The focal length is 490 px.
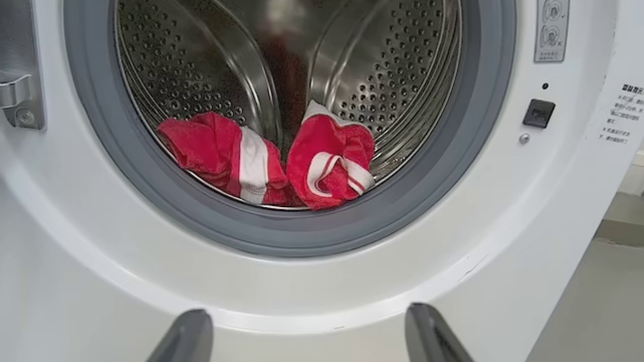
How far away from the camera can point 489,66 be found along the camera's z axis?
383 mm

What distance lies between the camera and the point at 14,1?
12.55 inches

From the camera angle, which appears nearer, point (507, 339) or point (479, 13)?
point (479, 13)

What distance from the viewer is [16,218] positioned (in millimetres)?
372

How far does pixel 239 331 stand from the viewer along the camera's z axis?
1.455ft

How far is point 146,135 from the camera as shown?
0.407 meters

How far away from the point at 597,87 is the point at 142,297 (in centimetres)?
41.2

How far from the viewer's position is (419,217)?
1.438 ft

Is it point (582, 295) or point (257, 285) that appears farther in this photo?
point (582, 295)

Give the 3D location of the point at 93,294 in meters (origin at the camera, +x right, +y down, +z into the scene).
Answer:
(-0.194, 0.097, 0.408)

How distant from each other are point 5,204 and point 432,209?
0.344 m

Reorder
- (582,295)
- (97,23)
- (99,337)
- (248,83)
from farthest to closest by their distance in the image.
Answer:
(582,295) → (248,83) → (99,337) → (97,23)

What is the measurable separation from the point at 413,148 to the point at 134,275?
0.897 ft

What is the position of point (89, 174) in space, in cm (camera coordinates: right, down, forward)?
(-18.1, -0.4, 38.4)

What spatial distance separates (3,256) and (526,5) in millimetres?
445

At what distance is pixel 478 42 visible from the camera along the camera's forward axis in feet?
1.245

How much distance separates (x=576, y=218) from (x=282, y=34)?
17.29 inches

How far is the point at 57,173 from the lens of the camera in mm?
379

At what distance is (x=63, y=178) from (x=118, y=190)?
0.133 feet

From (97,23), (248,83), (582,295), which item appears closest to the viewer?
(97,23)

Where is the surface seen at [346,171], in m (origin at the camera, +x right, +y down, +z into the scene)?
(0.023, -0.008, 0.484)

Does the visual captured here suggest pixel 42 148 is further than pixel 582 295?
No

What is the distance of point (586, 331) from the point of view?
35.69 inches
